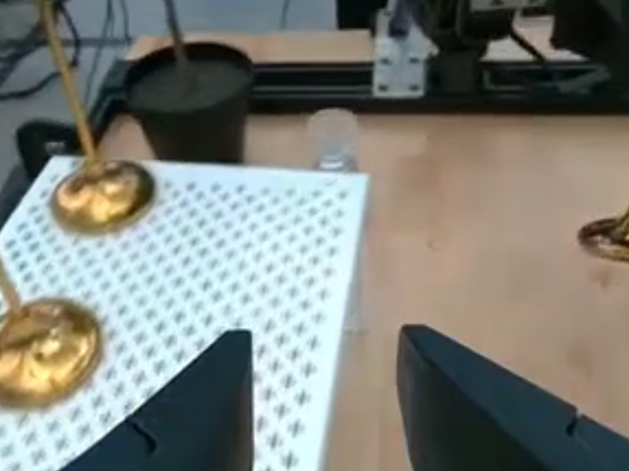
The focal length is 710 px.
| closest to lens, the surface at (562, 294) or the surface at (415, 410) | The surface at (415, 410) |
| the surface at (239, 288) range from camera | 37.7 centimetres |
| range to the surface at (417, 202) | 63.0 centimetres |
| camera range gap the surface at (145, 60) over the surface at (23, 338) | 30.9 centimetres |
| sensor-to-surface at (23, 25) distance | 243.3 centimetres |
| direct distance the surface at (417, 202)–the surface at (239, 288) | 28.9 centimetres |
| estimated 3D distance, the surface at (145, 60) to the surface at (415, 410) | 60.9 centimetres |
